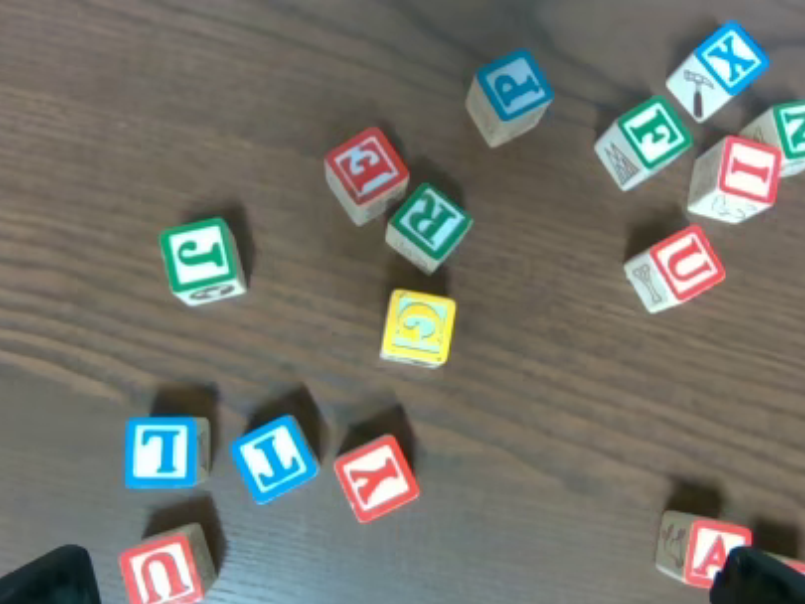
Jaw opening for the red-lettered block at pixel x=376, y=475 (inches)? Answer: 1.2 inches.
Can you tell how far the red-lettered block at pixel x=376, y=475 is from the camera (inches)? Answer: 11.3 inches.
